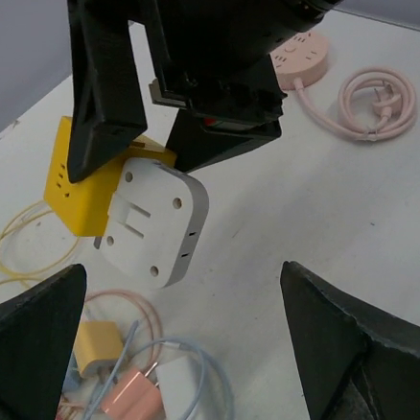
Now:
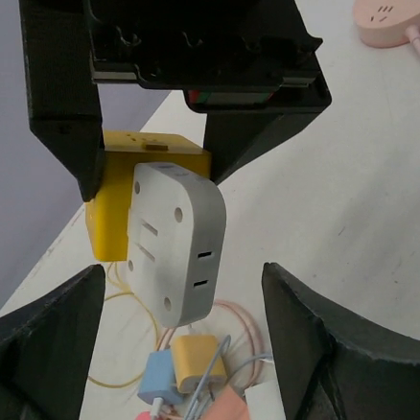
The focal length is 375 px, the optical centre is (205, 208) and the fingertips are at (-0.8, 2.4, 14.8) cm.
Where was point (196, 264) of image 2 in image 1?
[186, 241]
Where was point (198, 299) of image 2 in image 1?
[180, 268]
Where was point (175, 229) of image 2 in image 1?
[171, 214]
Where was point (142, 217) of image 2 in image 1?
[132, 201]
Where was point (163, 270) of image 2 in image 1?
[153, 245]
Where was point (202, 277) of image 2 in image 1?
[186, 251]
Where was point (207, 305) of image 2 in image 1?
[182, 273]
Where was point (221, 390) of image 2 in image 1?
[124, 372]
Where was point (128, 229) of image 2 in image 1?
[110, 210]
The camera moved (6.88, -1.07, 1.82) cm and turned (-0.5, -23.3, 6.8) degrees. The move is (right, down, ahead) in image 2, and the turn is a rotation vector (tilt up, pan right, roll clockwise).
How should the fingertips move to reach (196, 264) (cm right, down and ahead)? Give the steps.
Same point in image 1: (186, 241)
Lens distortion: small
With the camera's turn undone = (186, 241) rotated by (0.5, 23.3, -6.8) degrees = (348, 232)
Disparity in x = 348 − 196 = 152 px
Pixels from centre = 348 − 205 = 143 px
Depth = (focal length × move right − pixels from centre × move ahead) ÷ disparity = (375 × 6.88 − 143 × 1.82) ÷ 152 = (2580 − 260.26) ÷ 152 = 2319.74 ÷ 152 = 15.3 cm
Right of the camera = (x − centre x) × depth ÷ focal length = (196 − 205) × 15.3 ÷ 375 = -0.4 cm
Down from the camera = (y − centre y) × depth ÷ focal length = (264 − 208) × 15.3 ÷ 375 = 2.3 cm
Offset = (right, down, depth) − fingertips = (-0.4, 2.3, 15.3) − (-0.8, 2.4, 14.8) = (0.4, -0.1, 0.5) cm
Between the fingers? yes
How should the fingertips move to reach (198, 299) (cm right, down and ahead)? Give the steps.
Same point in image 1: (180, 268)
Lens distortion: small
With the camera's turn undone = (180, 268) rotated by (0.5, 23.3, -6.8) degrees = (345, 261)
Disparity in x = 345 − 198 = 147 px
Pixels from centre = 345 − 205 = 140 px
Depth = (focal length × move right − pixels from centre × move ahead) ÷ disparity = (375 × 6.88 − 140 × 1.82) ÷ 147 = (2580 − 254.8) ÷ 147 = 2325.2 ÷ 147 = 15.8 cm
Right of the camera = (x − centre x) × depth ÷ focal length = (198 − 205) × 15.8 ÷ 375 = -0.3 cm
Down from the camera = (y − centre y) × depth ÷ focal length = (299 − 208) × 15.8 ÷ 375 = 3.8 cm
Offset = (right, down, depth) − fingertips = (-0.3, 3.8, 15.8) − (-0.8, 2.4, 14.8) = (0.5, 1.4, 1.0) cm
Between the fingers? maybe
